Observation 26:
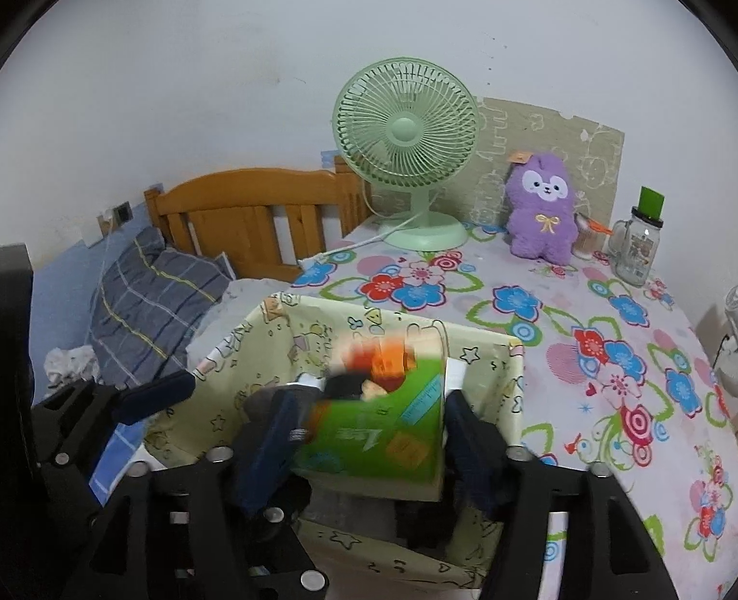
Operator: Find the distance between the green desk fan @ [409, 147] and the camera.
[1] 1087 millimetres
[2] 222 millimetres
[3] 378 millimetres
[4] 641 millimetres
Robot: [3] 378 millimetres
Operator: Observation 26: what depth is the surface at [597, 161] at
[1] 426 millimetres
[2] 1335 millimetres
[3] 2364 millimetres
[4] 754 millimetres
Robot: [1] 426 millimetres
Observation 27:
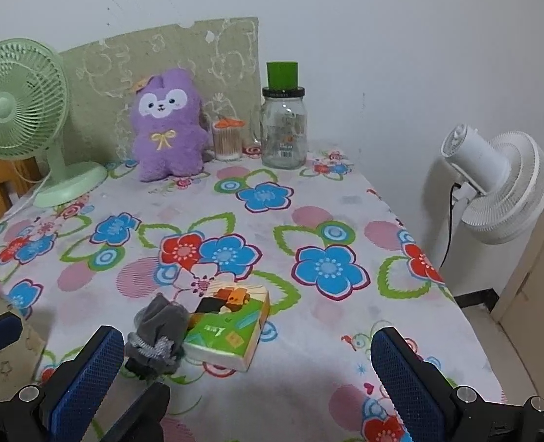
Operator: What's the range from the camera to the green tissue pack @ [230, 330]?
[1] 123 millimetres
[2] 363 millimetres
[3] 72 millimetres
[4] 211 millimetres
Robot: [4] 211 millimetres
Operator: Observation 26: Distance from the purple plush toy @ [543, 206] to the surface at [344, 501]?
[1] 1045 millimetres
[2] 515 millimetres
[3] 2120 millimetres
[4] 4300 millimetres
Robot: [2] 515 millimetres
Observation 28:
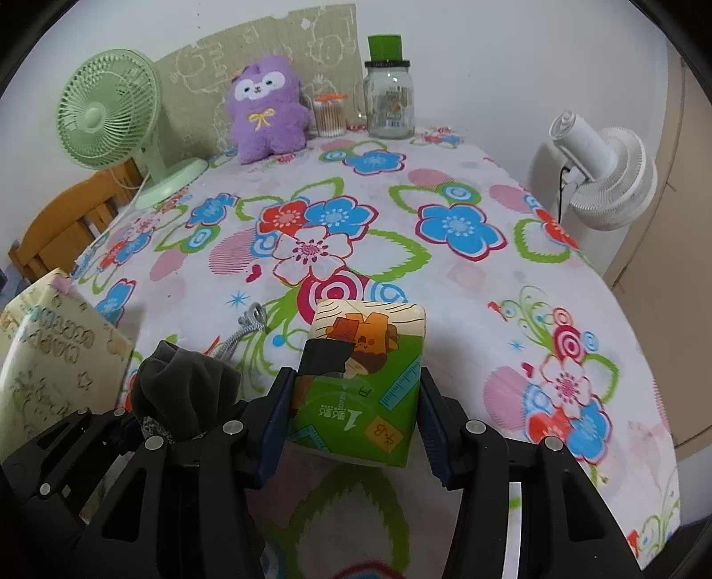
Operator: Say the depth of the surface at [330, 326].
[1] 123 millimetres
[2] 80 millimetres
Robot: [1] 123 millimetres
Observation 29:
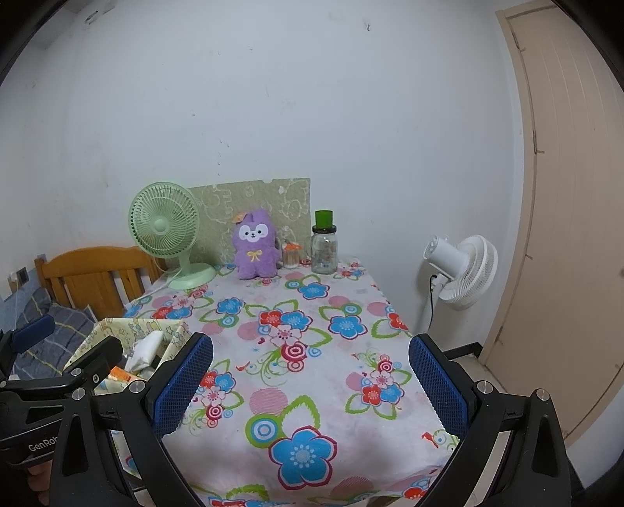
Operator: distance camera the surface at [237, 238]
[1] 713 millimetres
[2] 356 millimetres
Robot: [1] 713 millimetres
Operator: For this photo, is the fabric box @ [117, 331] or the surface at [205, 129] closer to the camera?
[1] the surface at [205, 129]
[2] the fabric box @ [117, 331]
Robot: [2] the fabric box @ [117, 331]
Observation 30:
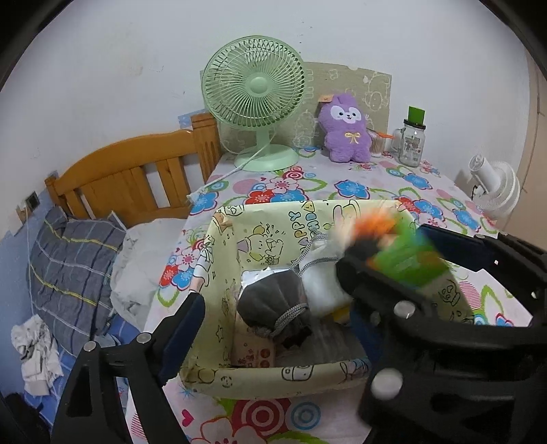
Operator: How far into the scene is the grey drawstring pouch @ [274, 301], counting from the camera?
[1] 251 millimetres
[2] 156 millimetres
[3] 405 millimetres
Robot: [2] 156 millimetres
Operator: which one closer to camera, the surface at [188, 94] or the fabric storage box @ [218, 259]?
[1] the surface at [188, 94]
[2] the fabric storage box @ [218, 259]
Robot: [2] the fabric storage box @ [218, 259]
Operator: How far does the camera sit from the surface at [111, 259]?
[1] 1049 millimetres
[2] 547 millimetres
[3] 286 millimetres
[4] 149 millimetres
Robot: [2] 547 millimetres
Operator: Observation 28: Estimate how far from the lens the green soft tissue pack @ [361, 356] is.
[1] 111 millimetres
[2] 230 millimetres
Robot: [1] 111 millimetres
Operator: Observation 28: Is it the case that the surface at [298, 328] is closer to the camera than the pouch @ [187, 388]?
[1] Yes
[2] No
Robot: [2] No
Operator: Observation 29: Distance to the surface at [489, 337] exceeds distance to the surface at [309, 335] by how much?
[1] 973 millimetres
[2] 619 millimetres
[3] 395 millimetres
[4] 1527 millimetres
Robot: [2] 619 millimetres
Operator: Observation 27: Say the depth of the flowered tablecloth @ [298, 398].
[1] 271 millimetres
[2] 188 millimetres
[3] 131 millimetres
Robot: [2] 188 millimetres
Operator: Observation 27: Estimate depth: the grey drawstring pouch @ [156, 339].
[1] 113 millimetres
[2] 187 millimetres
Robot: [2] 187 millimetres
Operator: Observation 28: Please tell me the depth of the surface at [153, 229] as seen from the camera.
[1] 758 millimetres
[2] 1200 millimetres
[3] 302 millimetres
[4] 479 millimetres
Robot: [3] 302 millimetres
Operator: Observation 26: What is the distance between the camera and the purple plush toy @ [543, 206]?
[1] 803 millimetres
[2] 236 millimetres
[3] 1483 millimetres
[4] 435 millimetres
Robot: [4] 435 millimetres
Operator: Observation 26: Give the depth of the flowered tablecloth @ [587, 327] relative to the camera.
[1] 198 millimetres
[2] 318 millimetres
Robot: [2] 318 millimetres
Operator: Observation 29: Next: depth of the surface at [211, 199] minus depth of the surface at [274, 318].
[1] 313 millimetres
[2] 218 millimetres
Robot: [2] 218 millimetres
